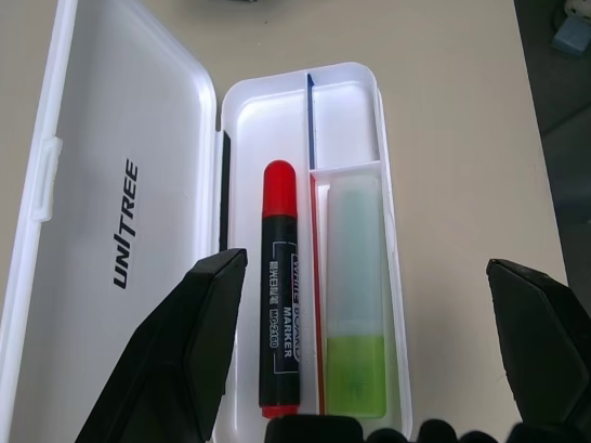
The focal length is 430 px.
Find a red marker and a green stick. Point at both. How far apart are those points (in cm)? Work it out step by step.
Red marker: at (281, 328), depth: about 19.0 cm
Green stick: at (355, 317), depth: about 18.8 cm
Gap across the image: about 3.3 cm
Depth gap = 19.0 - 18.8 = 0.2 cm
Distance = sqrt(gap across the image^2 + depth gap^2) = sqrt(3.3^2 + 0.2^2) = 3.3 cm
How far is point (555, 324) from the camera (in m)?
0.084
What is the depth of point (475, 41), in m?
0.231
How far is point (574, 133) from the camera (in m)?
0.373
